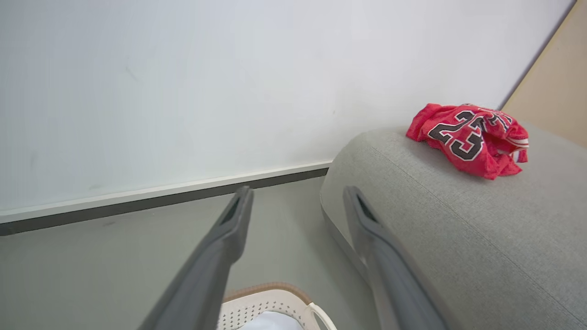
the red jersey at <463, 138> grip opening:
0.115 metres.
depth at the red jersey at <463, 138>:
0.370 metres.
